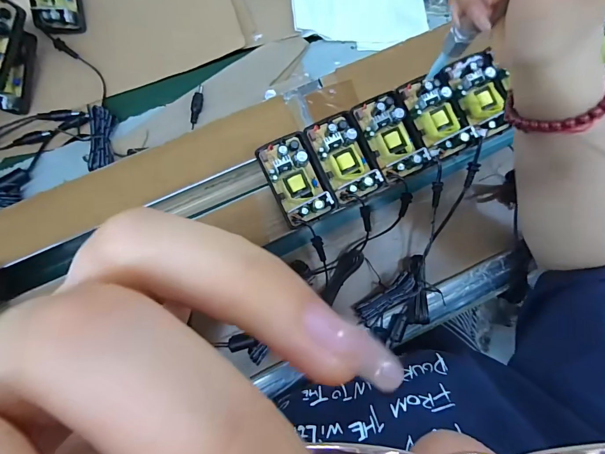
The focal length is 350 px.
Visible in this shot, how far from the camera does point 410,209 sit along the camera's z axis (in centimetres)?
39.9

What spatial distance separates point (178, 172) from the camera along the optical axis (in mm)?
326

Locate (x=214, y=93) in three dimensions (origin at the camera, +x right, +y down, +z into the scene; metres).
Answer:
(-0.093, -0.141, 0.369)

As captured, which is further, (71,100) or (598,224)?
(71,100)

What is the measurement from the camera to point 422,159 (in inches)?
12.40

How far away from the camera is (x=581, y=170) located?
25.6cm

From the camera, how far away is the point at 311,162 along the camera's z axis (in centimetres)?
32.3

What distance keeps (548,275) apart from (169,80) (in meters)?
0.422

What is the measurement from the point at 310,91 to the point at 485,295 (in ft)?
0.924

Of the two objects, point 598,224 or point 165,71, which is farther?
point 165,71

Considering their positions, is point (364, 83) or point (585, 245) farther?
point (364, 83)

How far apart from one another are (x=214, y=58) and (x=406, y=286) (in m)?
0.314

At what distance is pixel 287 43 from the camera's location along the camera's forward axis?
0.382 meters

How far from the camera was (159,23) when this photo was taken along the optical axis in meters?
0.363

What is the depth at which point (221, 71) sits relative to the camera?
374 mm

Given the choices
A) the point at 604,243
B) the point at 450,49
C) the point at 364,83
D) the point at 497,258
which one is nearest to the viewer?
the point at 450,49

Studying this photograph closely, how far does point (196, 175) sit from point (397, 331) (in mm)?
250

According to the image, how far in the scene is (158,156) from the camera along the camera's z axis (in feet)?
1.028

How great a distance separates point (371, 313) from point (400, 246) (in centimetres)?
9.1

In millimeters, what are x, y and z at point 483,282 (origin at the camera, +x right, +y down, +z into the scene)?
(192, 59, 369)

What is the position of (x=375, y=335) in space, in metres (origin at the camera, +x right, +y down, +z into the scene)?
(0.072, 0.107, 0.345)

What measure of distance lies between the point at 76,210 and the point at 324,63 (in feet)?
0.975

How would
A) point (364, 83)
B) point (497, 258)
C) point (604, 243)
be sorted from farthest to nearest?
point (497, 258), point (364, 83), point (604, 243)
